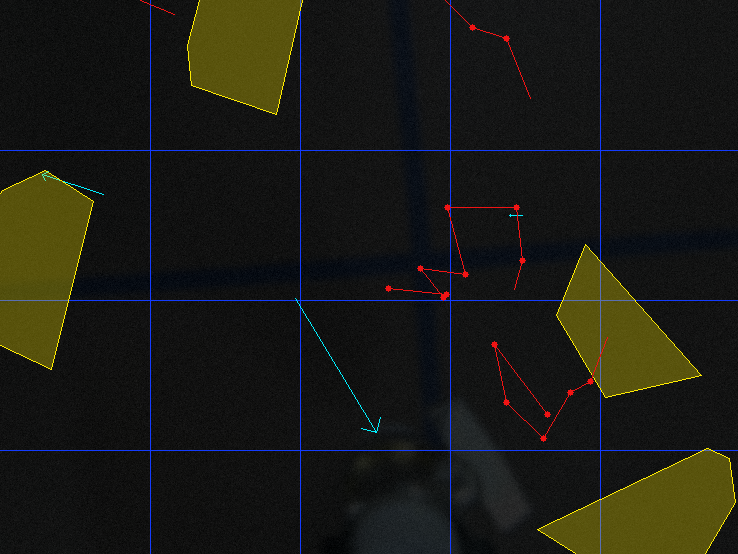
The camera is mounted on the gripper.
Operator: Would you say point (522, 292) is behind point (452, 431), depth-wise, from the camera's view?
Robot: Yes.
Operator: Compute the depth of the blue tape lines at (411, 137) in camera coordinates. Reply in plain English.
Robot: Roughly 10.9 inches from the viewpoint.
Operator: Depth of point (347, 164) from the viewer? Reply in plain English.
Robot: 10.9 inches or so.
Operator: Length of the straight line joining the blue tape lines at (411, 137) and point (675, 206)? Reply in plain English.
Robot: Just about 5.6 inches.
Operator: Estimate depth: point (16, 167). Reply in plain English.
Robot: I'd estimate 10.9 inches.
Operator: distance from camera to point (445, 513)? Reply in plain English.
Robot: The depth is 6.9 inches.
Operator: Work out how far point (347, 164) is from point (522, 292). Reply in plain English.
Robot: About 4.5 inches apart.
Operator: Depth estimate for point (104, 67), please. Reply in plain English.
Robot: Estimated at 10.8 inches.
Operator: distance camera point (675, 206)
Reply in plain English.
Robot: It's 10.9 inches away.
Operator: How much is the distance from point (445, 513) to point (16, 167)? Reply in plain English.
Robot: The distance is about 10.6 inches.
